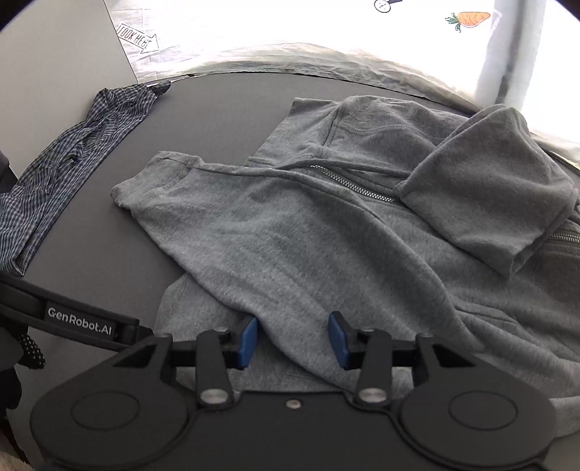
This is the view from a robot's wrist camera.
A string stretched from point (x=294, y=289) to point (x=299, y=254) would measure 2.7 centimeters.
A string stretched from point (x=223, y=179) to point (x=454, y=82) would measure 40.7 centimeters.
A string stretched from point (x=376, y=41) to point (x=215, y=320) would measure 49.6 centimeters.
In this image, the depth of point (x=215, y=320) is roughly 14.9 centimeters.
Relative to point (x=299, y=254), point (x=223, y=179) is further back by 7.8 centimeters.
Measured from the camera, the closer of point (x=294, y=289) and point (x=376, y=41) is point (x=294, y=289).
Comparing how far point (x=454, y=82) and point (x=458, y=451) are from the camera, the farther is point (x=454, y=82).
